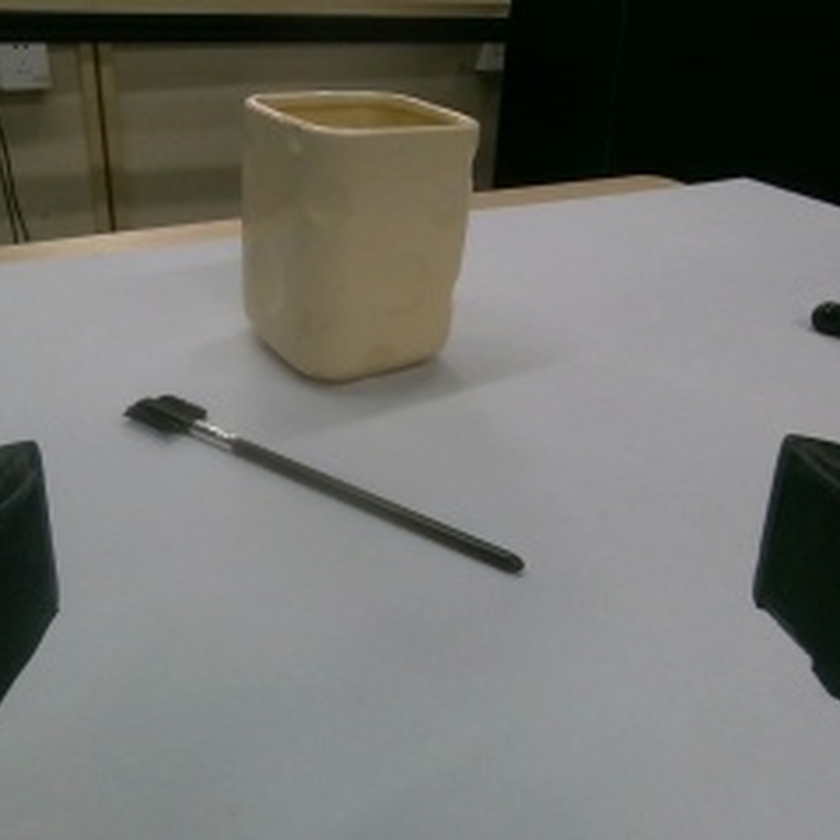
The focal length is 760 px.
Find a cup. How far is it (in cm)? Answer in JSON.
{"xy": [358, 155], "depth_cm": 27.9}
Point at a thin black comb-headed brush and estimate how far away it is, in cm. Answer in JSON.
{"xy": [173, 414], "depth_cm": 30.4}
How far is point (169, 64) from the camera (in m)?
1.46
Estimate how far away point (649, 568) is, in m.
0.25
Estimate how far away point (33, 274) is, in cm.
42.4
